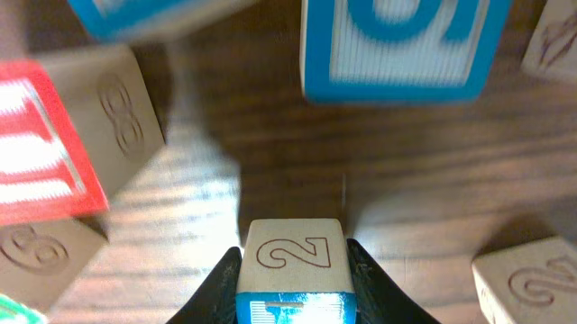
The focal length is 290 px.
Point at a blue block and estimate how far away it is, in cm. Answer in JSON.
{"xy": [391, 49], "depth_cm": 4.5}
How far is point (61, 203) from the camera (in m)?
0.061
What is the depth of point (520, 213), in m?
0.095
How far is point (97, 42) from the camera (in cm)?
7.5
